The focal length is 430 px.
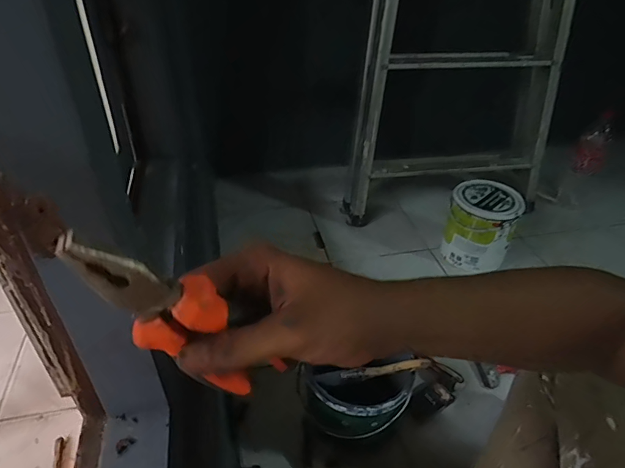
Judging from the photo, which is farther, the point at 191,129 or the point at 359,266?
the point at 359,266

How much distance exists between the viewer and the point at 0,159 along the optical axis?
11.42 inches

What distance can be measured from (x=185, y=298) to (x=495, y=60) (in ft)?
4.384

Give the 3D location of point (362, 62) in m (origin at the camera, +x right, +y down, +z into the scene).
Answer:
(0.142, -0.490, 1.235)

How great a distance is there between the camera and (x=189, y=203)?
95.4 centimetres

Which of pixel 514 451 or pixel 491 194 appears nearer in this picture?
pixel 514 451

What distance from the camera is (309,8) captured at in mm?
1306

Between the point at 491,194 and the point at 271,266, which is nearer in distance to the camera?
the point at 271,266

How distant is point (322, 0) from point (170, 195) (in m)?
0.787

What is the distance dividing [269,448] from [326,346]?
0.643 meters

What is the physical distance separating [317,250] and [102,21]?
784mm

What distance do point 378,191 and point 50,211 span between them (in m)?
1.257

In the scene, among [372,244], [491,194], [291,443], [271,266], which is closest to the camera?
[271,266]

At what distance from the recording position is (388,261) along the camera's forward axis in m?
1.306

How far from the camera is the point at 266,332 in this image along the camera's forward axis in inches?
9.26

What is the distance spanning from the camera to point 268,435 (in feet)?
2.552

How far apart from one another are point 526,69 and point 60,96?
138.5cm

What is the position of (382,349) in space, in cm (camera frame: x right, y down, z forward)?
(4.6, 7.5, 28.2)

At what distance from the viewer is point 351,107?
4.468 ft

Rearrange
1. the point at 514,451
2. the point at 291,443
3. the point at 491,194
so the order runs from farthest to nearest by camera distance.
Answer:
the point at 491,194 > the point at 291,443 > the point at 514,451

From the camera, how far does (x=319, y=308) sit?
243 millimetres

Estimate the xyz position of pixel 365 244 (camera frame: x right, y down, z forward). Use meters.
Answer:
(0.168, 0.032, 1.371)

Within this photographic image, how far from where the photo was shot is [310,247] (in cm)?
131.3
